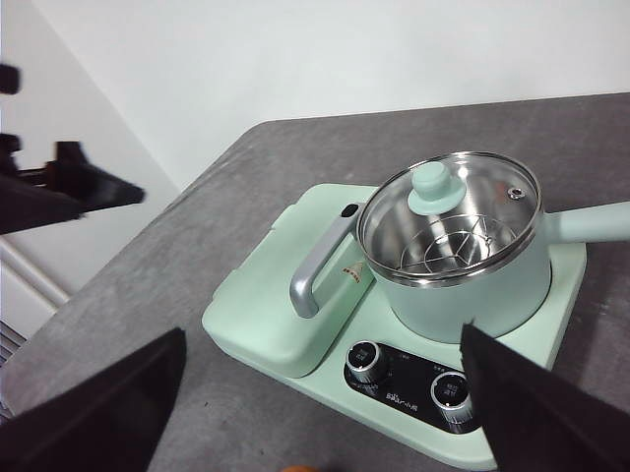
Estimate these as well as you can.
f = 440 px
Reading the image from its top edge downward, does the lid at (449, 216) come before the knob at (449, 388)? Answer: Yes
Does hugging the right side of the frame give less or more clearance from the lid at (449, 216) than hugging the left side? Answer: Less
